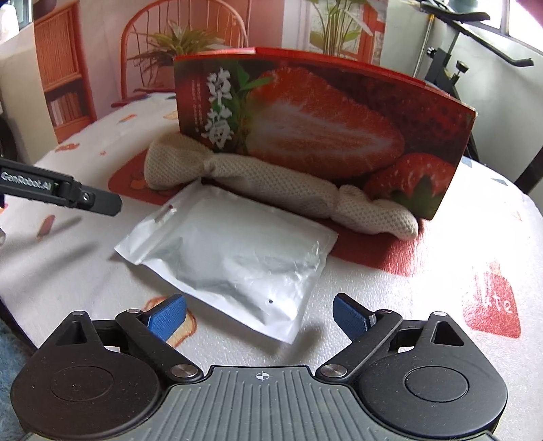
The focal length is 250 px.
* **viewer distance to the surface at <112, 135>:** 15 inches
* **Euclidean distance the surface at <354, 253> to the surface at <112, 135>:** 17 inches
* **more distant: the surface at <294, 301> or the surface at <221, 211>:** The surface at <221, 211>
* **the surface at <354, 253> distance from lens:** 8 inches
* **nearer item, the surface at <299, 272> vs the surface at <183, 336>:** The surface at <183, 336>
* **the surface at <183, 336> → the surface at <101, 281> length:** 3 inches
